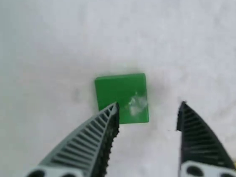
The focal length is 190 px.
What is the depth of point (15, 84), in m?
0.14
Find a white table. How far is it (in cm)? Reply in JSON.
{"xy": [185, 25], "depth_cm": 13.0}
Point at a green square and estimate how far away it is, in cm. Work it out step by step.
Pixel: (122, 97)
Endpoints: (119, 75), (123, 124)
Apparent size = sqrt((123 - 119)^2 + (124 - 75)^2) = 49 px
Physical size: about 3.7 cm
Distance = focal length * physical size / apparent size = 190 * 3.7 / 49 = 14.3 cm
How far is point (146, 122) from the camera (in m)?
0.14
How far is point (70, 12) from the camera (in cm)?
13.1
